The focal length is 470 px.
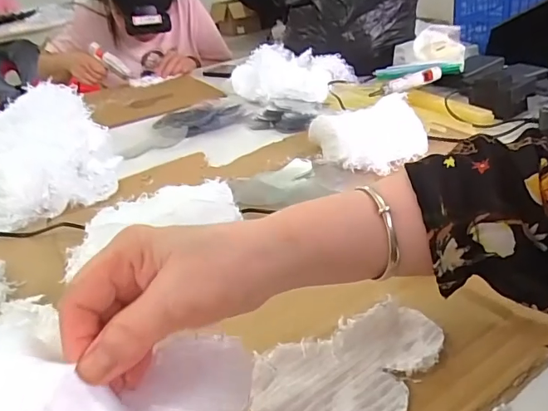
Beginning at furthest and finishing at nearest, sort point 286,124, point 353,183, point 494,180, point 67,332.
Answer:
point 286,124 → point 353,183 → point 494,180 → point 67,332

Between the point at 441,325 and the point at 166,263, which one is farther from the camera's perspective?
the point at 441,325

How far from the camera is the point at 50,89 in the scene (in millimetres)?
827

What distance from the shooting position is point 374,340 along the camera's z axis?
336mm

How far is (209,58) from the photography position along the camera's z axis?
155.6cm

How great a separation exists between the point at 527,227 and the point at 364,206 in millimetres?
102

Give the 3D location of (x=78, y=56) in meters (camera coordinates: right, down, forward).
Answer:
(-0.519, -0.401, 1.317)

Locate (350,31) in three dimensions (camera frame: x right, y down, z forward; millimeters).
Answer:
(165, -371, 989)

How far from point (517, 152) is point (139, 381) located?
0.260 metres

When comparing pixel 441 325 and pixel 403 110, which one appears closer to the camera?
pixel 441 325

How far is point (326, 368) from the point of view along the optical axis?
0.326 metres

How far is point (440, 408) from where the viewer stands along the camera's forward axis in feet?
0.955

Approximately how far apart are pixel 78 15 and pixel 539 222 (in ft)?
4.986

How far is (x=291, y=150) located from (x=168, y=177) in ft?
0.618

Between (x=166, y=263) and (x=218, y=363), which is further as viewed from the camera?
(x=218, y=363)

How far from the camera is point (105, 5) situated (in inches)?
56.69

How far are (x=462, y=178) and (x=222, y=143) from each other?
60.1cm

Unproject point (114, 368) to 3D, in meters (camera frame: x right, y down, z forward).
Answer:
(-0.074, 0.077, 0.229)

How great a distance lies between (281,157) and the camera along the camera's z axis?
0.693 metres

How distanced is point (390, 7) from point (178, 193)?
0.702 m

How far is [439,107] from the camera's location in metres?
0.751

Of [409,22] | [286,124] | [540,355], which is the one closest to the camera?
[540,355]

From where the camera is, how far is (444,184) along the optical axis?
28.6cm
